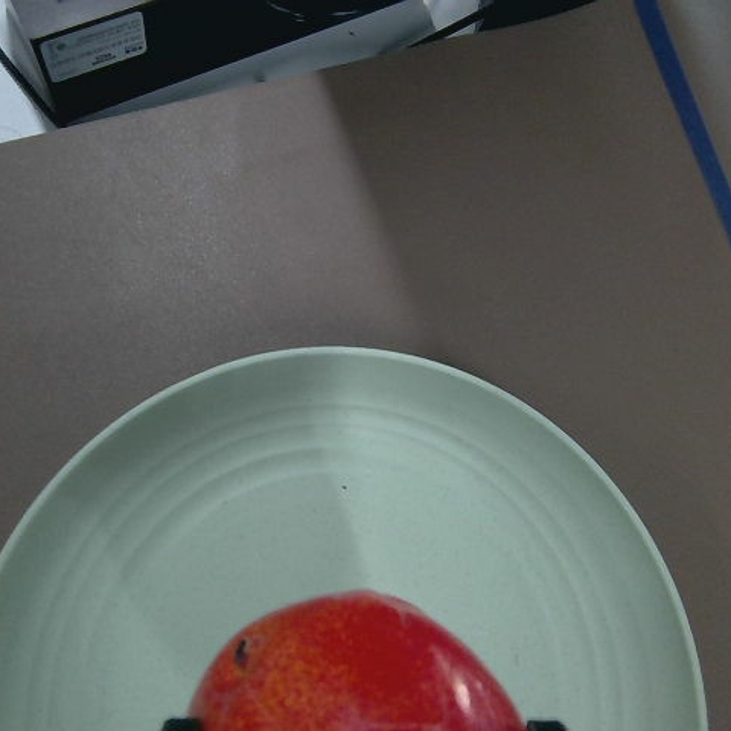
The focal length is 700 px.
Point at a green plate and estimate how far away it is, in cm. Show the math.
Pixel: (195, 503)
Edge pixels: (9, 539), (651, 539)
Apparent size = 651 - 9 = 642 px
Physical size ~ 20.7 cm
Depth = focal length * physical size / apparent size = 700 * 20.7 / 642 = 22.6 cm
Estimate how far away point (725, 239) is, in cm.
29.9
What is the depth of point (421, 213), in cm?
28.4
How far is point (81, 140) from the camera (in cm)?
27.3
